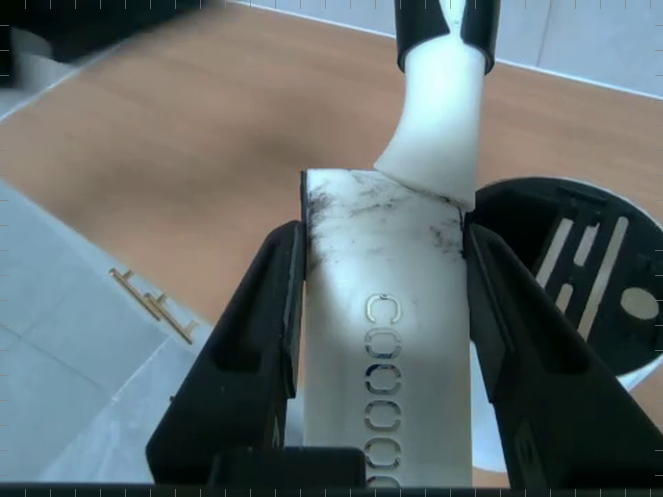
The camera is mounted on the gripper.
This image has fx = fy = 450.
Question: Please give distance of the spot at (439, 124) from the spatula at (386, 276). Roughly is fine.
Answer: ~47 mm

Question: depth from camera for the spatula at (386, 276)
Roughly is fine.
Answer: ~122 mm

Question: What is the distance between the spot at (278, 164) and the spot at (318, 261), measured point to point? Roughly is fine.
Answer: ~578 mm

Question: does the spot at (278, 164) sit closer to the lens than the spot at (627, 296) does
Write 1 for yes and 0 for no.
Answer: 0

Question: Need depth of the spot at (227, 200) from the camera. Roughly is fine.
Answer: ~652 mm

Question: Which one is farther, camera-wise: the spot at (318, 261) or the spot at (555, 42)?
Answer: the spot at (555, 42)

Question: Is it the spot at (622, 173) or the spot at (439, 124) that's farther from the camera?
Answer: the spot at (622, 173)

